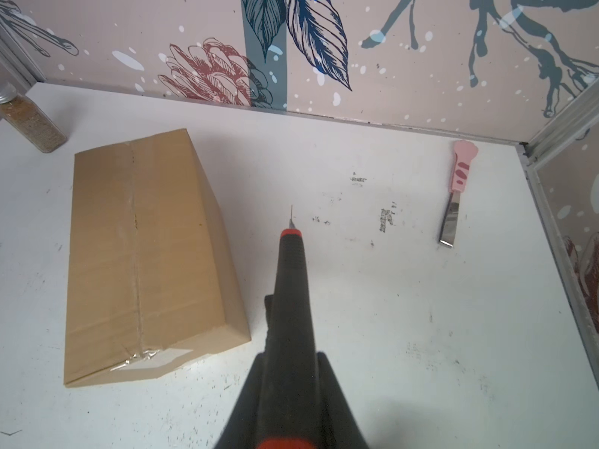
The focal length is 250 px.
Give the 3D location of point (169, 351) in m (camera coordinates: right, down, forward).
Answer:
(-0.113, 0.104, 0.216)

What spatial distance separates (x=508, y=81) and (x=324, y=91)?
13.78 inches

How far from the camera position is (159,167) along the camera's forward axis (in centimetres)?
28.2

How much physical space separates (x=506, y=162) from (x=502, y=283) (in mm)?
261

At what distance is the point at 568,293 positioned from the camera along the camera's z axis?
0.433m

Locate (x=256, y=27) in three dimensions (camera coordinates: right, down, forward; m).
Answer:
(-0.084, -0.353, 0.473)

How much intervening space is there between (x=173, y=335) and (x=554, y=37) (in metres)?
0.680

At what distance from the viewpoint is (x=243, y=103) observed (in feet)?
1.979

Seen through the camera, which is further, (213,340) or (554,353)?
(554,353)

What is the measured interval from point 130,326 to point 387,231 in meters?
0.389

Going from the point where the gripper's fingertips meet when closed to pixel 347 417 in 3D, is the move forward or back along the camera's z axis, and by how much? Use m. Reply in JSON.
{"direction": "back", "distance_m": 0.035}

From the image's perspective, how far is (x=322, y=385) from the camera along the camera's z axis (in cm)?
7.0

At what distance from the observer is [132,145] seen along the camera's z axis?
0.293 m

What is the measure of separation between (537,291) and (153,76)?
856 millimetres

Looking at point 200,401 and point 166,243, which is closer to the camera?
point 166,243

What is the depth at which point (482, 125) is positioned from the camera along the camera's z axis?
570 millimetres

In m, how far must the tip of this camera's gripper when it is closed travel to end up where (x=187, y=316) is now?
0.154

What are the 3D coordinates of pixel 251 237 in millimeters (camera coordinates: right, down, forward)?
(-84, 21, 430)

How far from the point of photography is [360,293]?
39.9 centimetres

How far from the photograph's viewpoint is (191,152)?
0.296m

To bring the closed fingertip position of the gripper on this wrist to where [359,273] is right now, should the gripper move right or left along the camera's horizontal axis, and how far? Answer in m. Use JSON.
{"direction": "right", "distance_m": 0.100}

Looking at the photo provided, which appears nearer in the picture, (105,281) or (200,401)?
(105,281)

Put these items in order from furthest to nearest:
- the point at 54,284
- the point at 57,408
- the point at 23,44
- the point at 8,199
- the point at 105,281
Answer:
the point at 23,44, the point at 8,199, the point at 54,284, the point at 57,408, the point at 105,281

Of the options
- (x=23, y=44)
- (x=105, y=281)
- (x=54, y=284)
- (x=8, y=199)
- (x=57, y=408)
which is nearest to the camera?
(x=105, y=281)

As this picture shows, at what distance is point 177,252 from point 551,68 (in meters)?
0.672

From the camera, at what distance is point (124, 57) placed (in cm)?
55.0

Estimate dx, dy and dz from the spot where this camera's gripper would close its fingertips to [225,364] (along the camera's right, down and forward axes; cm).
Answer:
(-9.7, 13.1, 24.9)
